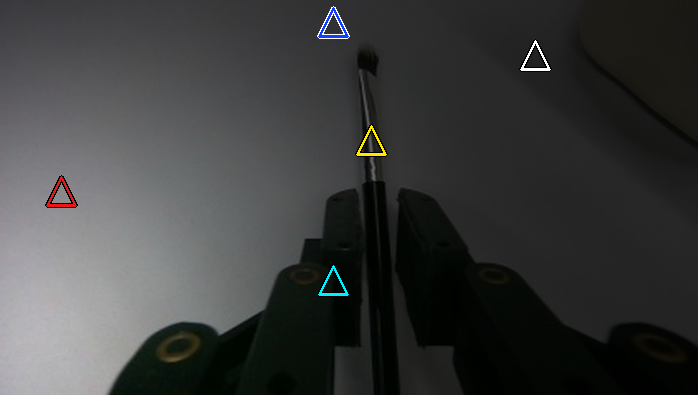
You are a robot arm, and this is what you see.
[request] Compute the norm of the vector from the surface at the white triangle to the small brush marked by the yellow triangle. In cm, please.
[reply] roughly 7.1 cm
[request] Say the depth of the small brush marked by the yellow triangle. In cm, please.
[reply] roughly 12.0 cm
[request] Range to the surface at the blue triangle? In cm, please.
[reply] roughly 13.7 cm
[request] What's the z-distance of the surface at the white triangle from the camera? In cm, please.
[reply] roughly 13.1 cm
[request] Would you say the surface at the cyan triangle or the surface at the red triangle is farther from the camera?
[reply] the surface at the red triangle
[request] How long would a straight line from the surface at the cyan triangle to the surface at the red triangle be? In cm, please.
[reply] roughly 10.8 cm
